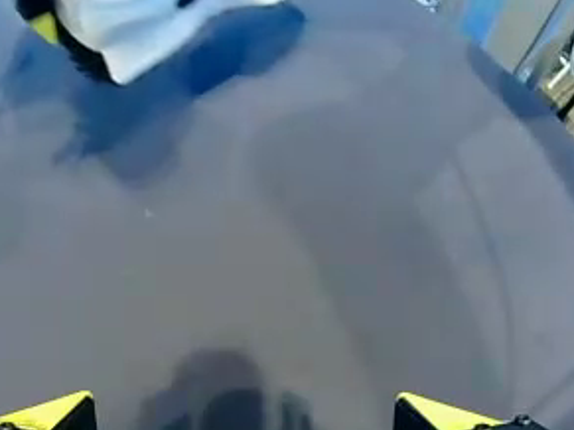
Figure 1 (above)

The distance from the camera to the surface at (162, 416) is 0.278 m.
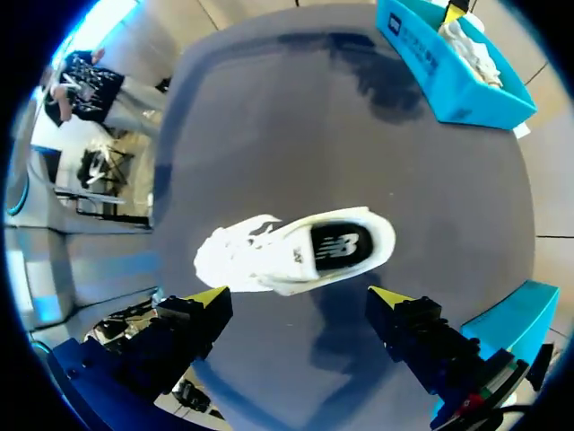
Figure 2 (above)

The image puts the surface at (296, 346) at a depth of 0.286 m.
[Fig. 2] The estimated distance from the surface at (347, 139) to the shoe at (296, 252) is 0.208 m.
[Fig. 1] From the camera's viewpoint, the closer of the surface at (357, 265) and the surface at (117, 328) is the surface at (117, 328).
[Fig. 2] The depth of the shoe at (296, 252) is 0.189 m.
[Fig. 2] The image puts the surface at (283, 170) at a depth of 0.300 m.
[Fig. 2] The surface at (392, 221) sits 0.269 m from the camera.
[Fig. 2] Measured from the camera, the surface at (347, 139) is 0.285 m away.
